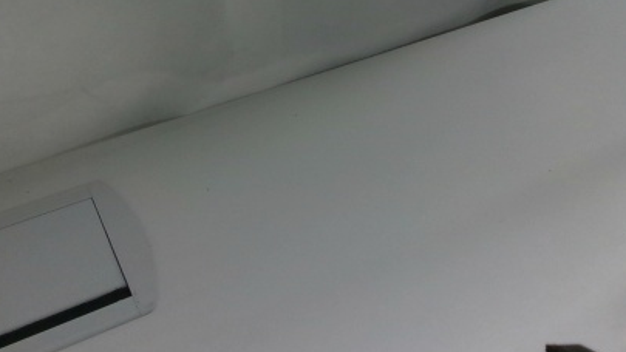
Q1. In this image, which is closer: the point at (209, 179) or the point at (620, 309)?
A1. The point at (620, 309).

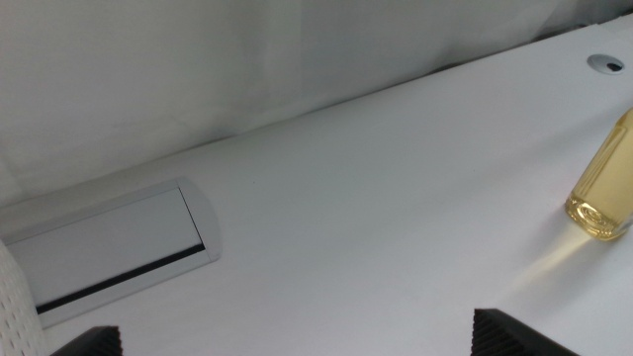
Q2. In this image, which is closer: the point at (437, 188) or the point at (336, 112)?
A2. The point at (437, 188).

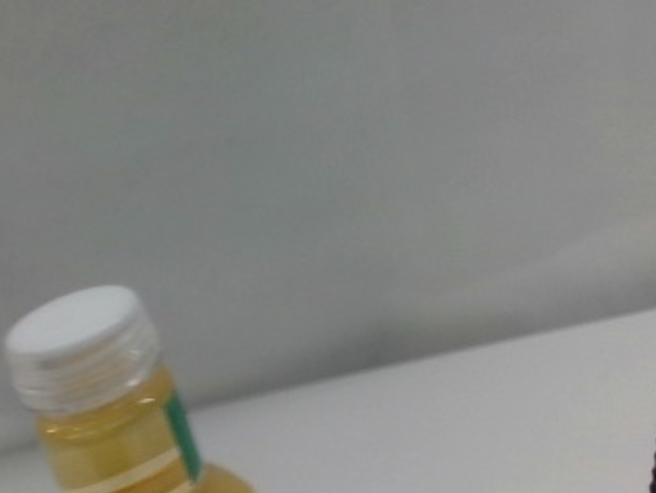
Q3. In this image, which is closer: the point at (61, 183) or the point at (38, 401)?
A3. The point at (38, 401).

